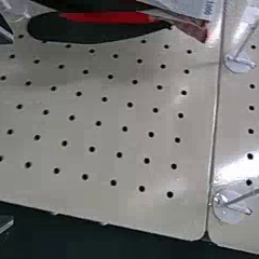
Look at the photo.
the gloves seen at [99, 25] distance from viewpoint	292mm
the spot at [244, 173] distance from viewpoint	247mm
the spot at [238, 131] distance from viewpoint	264mm
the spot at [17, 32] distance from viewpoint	281mm
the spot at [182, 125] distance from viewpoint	258mm
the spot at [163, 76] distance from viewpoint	280mm
